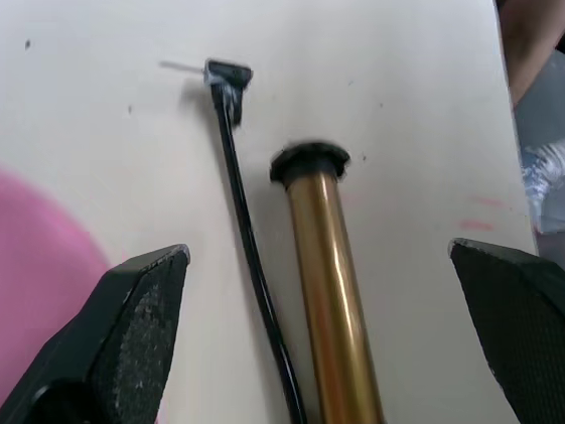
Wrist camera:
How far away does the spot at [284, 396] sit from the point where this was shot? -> about 18.6 cm
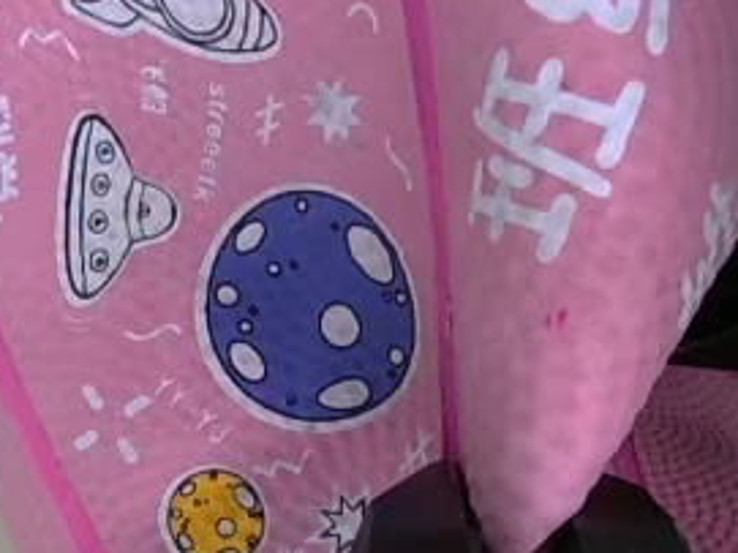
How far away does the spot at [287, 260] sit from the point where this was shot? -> about 12.2 cm
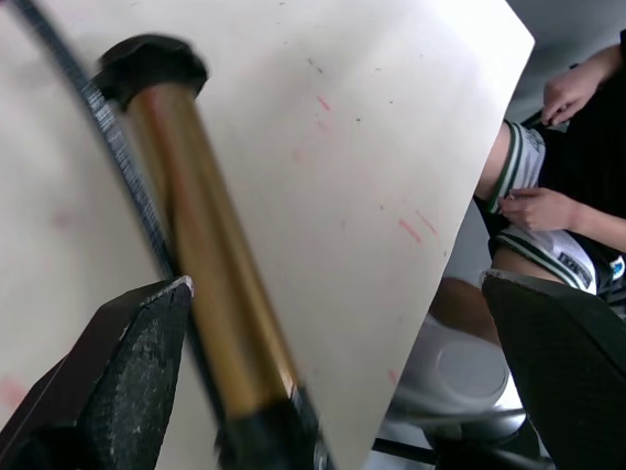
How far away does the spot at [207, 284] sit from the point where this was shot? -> about 15.3 cm
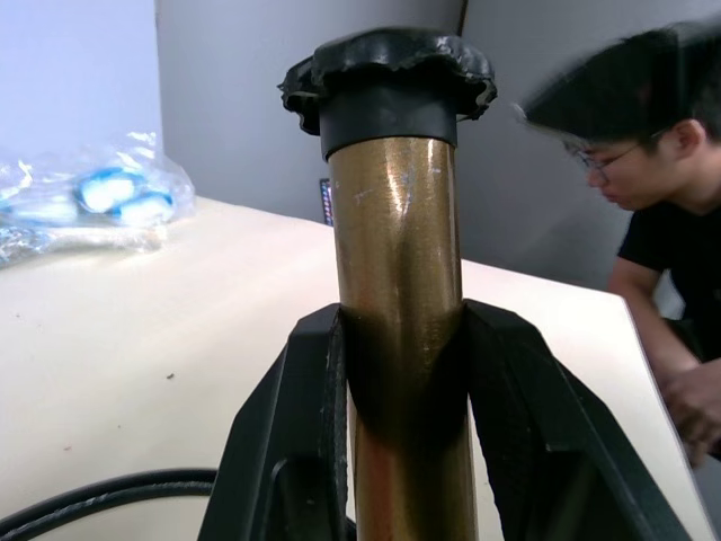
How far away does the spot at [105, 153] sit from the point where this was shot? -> about 59.5 cm
